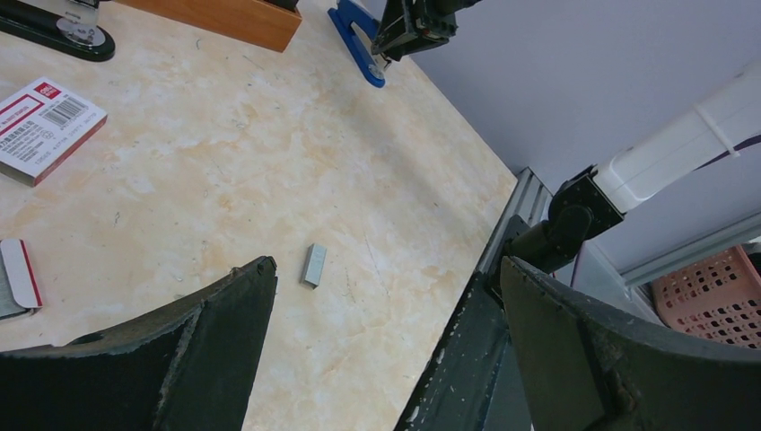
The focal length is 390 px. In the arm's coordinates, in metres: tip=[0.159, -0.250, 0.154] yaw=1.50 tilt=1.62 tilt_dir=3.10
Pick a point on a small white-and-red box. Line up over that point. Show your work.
Small white-and-red box: at (51, 120)
Where the gripper would land: (249, 380)
Error right in the image ≈ -0.160 m
Error up in the image ≈ 0.112 m
Image right, in the arm's axes = (cos(yaw), sin(yaw)) = (cos(1.50), sin(1.50)) = (0.071, 0.997)
Image up, in the arm's axes = (-sin(yaw), cos(yaw)) = (-0.997, 0.071)
Move = error right · image right + error up · image up = -0.160 · (0.071, 0.997) + 0.112 · (-0.997, 0.071) = (-0.123, -0.152) m
Target = tip + move = (0.159, -0.250) + (-0.123, -0.152) = (0.036, -0.402) m
Length of the move = √((-0.123)² + (-0.152)²) = 0.196 m
Lined up before the move (within 0.02 m)? 0.196 ≥ 0.02, so no
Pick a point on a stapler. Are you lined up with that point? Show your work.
Stapler: at (56, 22)
Where the gripper would land: (249, 380)
Error right in the image ≈ -0.198 m
Error up in the image ≈ 0.192 m
Image right, in the arm's axes = (cos(yaw), sin(yaw)) = (cos(1.50), sin(1.50)) = (0.071, 0.997)
Image up, in the arm's axes = (-sin(yaw), cos(yaw)) = (-0.997, 0.071)
Move = error right · image right + error up · image up = -0.198 · (0.071, 0.997) + 0.192 · (-0.997, 0.071) = (-0.205, -0.184) m
Target = tip + move = (0.159, -0.250) + (-0.205, -0.184) = (-0.046, -0.434) m
Length of the move = √((-0.205)² + (-0.184)²) = 0.275 m
Lined up (within 0.02 m)? 0.275 ≥ 0.02, so no
